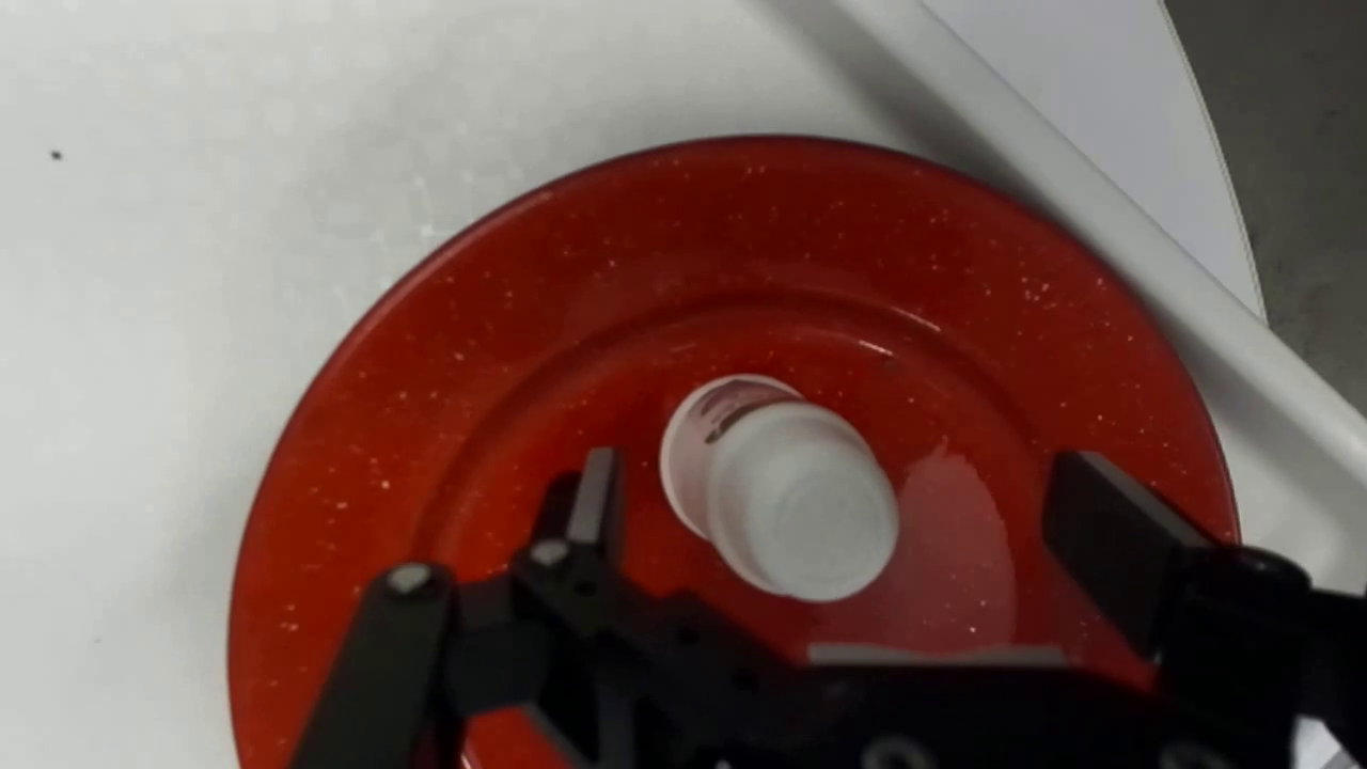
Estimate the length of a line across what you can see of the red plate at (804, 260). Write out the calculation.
Actual size ≈ 22.4 cm
Opposite edges: (265, 477), (1191, 383)
Size in the image = √((1191 − 265)² + (477 − 383)²) = 931 px
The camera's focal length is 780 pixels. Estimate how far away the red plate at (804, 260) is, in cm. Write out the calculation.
Depth = focal length × actual size / size in the image = 780 × 22.4 / 931 = 18.8 cm
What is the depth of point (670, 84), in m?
0.20
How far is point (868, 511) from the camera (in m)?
0.14
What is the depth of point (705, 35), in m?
0.20
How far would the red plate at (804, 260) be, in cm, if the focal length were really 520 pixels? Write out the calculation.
Depth = focal length × actual size / size in the image = 520 × 22.4 / 931 = 12.5 cm
